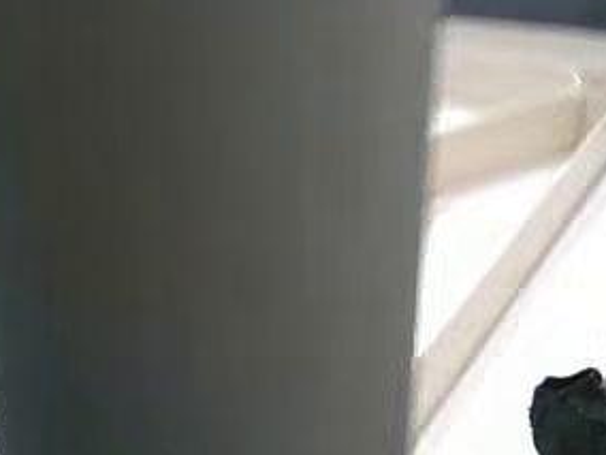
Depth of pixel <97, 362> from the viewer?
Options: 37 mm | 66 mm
66 mm
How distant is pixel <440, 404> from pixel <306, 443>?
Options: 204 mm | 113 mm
204 mm
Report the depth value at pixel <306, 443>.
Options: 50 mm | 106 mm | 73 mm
73 mm
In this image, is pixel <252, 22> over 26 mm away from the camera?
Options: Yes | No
Yes
